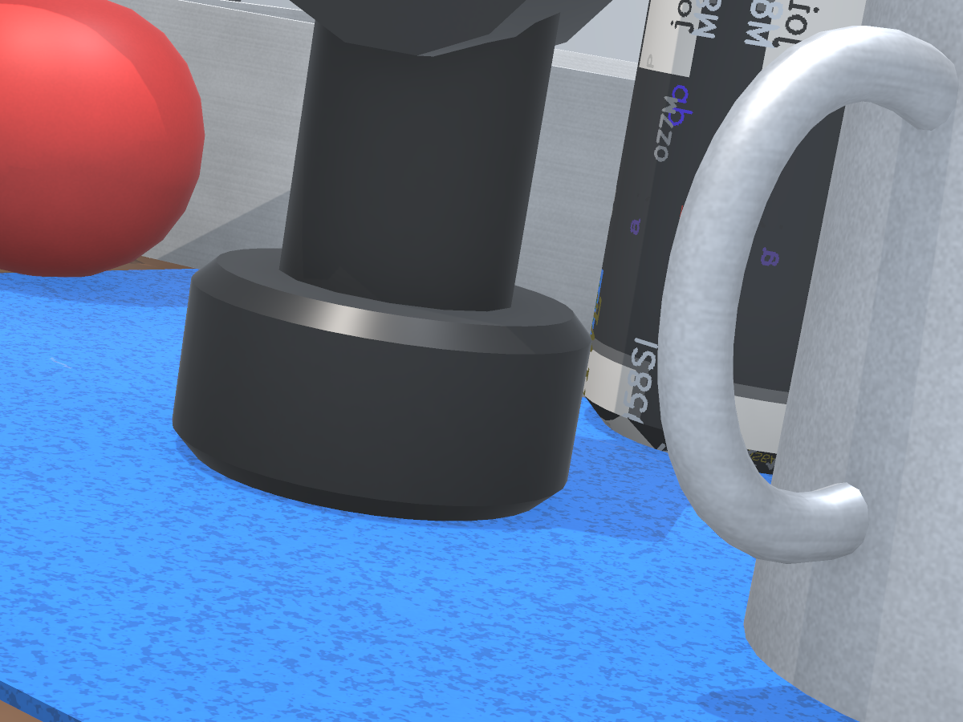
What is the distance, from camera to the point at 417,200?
0.327 m

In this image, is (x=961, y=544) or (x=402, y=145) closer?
(x=961, y=544)

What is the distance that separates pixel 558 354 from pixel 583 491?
0.144 feet

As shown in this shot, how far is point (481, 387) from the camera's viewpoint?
32.2cm

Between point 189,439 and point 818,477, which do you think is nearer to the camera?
point 818,477

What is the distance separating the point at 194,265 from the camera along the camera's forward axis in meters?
0.552

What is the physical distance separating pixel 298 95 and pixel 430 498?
23.7 centimetres

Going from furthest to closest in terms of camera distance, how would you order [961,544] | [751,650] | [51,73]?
[51,73]
[751,650]
[961,544]

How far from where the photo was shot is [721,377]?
0.242m

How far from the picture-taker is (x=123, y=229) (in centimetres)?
47.7

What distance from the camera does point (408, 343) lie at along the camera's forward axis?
0.316 m

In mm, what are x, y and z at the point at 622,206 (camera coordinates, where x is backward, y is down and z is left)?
(-418, -34, -31)

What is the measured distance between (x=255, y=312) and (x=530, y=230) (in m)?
0.199

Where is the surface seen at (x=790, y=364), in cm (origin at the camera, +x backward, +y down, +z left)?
(-39.7, 0.1, -6.4)

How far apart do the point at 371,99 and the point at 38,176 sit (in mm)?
160

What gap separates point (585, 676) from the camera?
0.263 metres

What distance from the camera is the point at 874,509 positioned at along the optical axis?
10.28 inches
